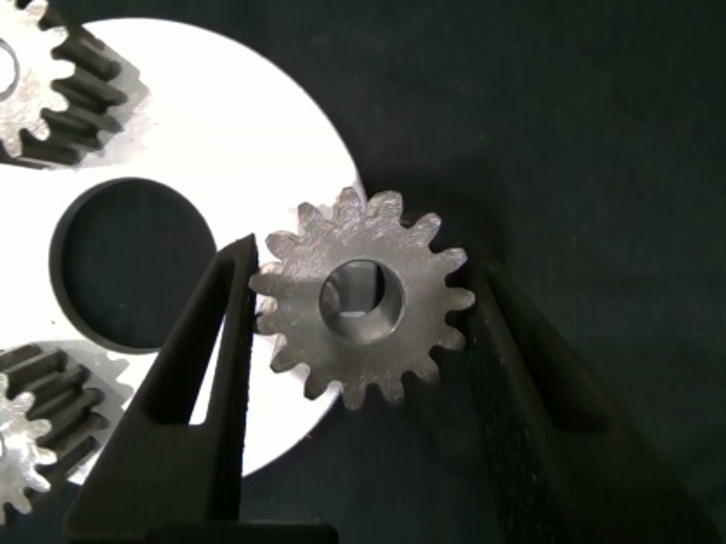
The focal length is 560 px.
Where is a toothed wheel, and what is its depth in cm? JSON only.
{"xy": [359, 336], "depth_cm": 11.0}
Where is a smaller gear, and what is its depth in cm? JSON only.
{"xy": [4, 425], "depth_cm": 13.9}
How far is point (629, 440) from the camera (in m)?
0.075
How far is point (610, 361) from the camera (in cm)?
16.2
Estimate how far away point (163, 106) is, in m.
0.155
